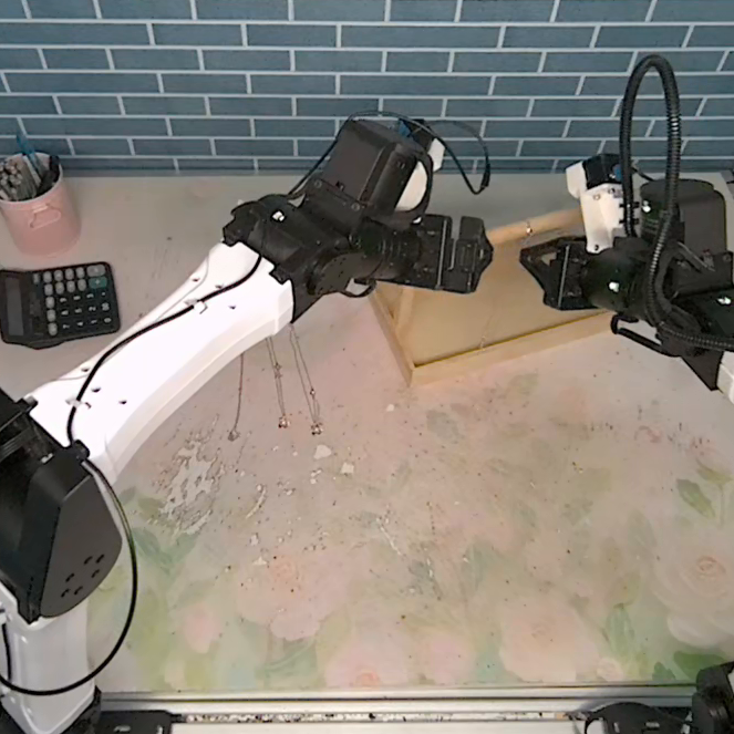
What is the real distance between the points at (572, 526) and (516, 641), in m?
0.14
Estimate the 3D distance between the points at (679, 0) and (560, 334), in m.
0.45
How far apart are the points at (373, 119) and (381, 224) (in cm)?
53.7
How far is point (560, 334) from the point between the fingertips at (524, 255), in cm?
21.3
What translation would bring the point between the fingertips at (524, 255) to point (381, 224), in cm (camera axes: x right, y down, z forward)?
-16.0, -2.7, -17.9
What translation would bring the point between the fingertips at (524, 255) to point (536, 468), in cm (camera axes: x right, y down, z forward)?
3.4, 24.7, 8.7
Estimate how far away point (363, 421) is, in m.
0.98
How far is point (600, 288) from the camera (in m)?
0.74
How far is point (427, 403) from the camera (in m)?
1.00
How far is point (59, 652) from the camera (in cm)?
58.1
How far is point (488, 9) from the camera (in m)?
1.05
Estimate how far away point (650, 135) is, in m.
1.22
